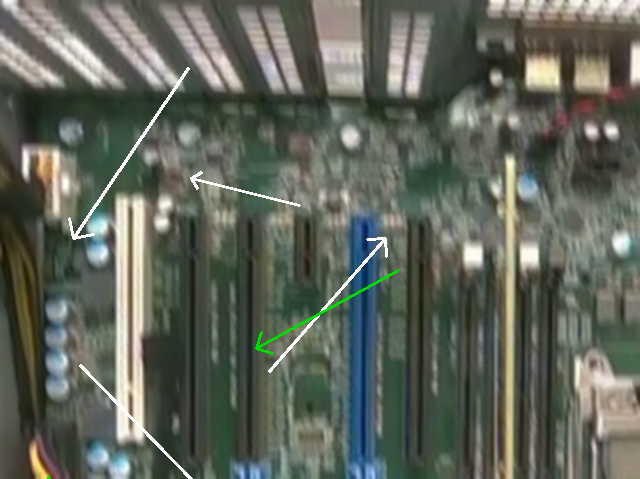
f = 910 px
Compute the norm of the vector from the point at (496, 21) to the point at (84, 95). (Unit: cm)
15.1 centimetres
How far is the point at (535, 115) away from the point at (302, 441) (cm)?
14.9 centimetres
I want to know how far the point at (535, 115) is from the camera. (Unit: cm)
34.1 centimetres
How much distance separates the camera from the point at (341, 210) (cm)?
34.3 centimetres
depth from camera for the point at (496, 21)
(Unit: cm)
31.1 centimetres
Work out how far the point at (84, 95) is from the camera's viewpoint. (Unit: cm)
35.3 centimetres
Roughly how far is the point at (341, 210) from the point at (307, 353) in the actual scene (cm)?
5.4 centimetres
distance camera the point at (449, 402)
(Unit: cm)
33.3 centimetres
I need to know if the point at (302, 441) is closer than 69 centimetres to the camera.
yes
